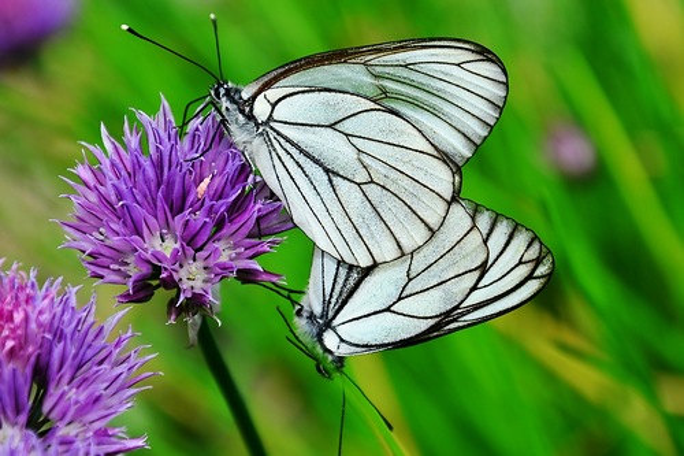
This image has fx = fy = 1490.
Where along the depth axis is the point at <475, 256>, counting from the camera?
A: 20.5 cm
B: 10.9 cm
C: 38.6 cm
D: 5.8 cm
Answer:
A
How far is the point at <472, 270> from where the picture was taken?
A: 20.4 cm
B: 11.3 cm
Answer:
A
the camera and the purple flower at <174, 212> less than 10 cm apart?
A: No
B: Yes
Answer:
A
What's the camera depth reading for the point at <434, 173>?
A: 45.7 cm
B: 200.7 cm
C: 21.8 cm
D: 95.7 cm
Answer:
C
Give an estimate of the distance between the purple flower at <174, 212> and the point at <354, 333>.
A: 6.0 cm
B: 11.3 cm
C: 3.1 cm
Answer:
C
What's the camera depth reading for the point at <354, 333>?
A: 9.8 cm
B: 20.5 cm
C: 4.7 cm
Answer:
B
